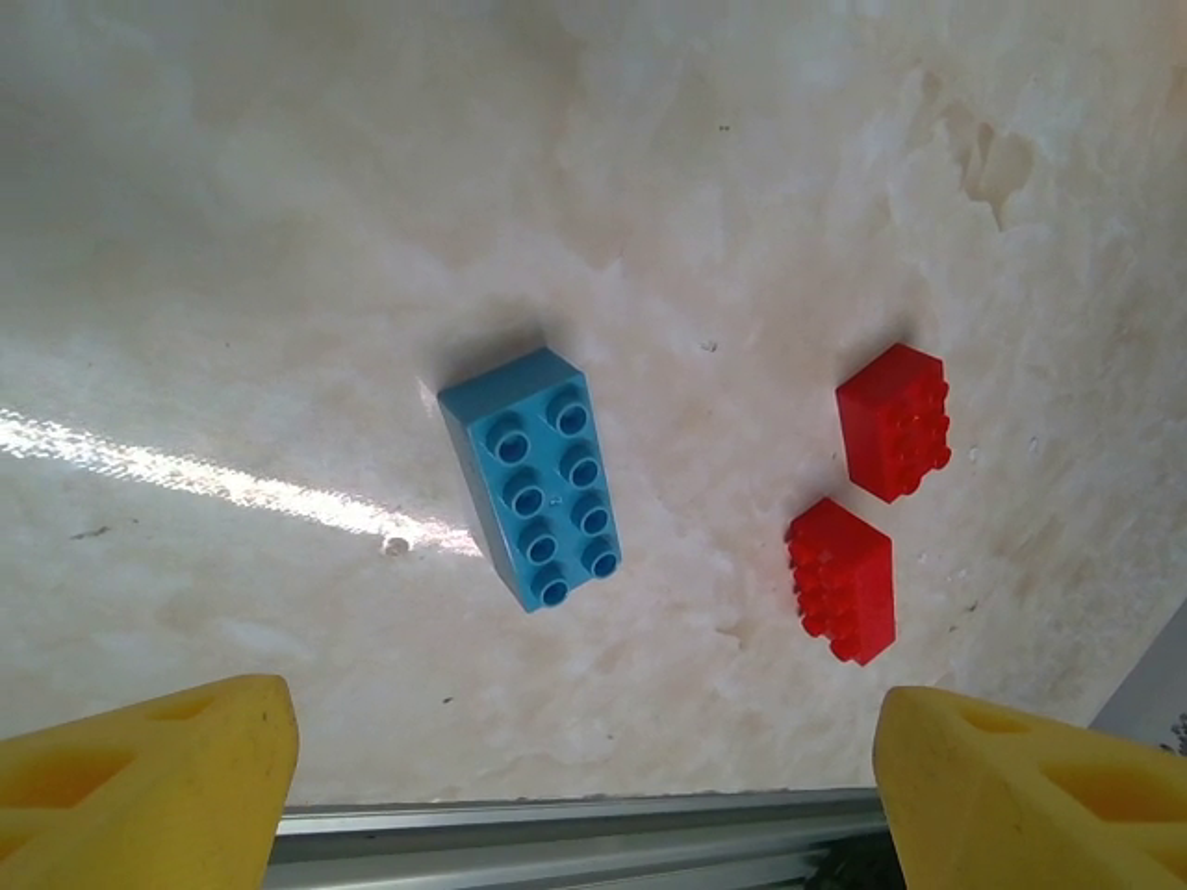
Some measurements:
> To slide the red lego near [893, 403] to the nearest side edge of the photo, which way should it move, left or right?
Right.
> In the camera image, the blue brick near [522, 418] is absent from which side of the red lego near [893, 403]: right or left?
Right.
